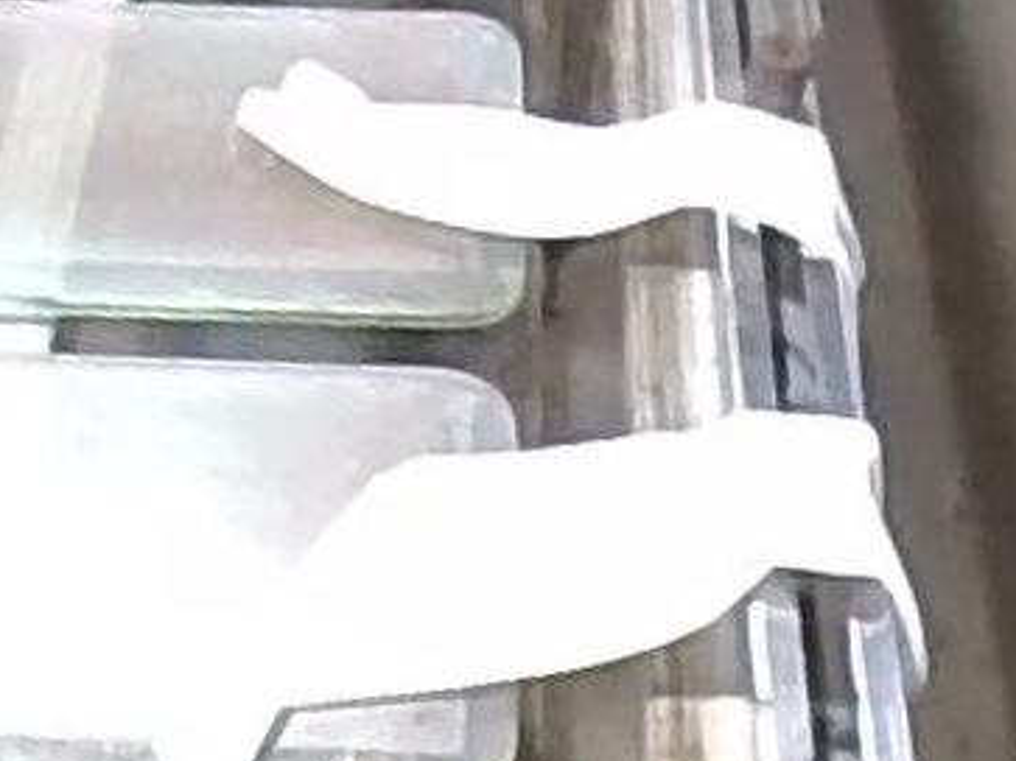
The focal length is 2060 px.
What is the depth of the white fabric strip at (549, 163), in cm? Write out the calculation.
Edge pixels: (237, 126), (845, 199)
True size: about 25.7 cm
Apparent size = sqrt((845 - 237)^2 + (199 - 126)^2) = 612 px
Distance from the camera = focal length * true size / apparent size = 2060 * 25.7 / 612 = 86.5 cm
